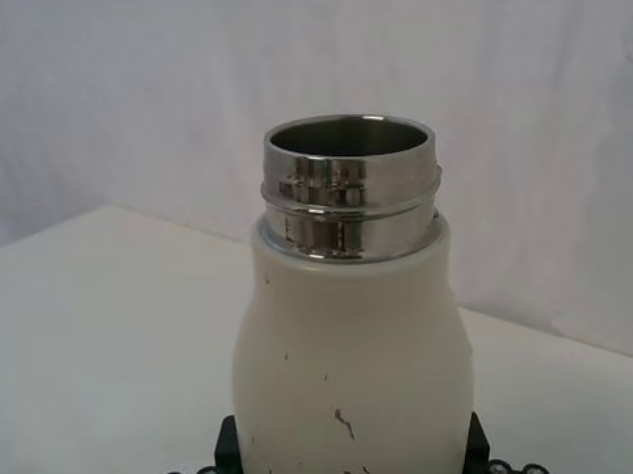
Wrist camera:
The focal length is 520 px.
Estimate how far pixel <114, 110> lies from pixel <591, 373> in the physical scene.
About 587mm
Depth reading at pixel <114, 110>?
About 647mm
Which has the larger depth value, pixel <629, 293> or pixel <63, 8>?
Pixel <63, 8>
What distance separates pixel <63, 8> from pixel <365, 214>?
About 651mm
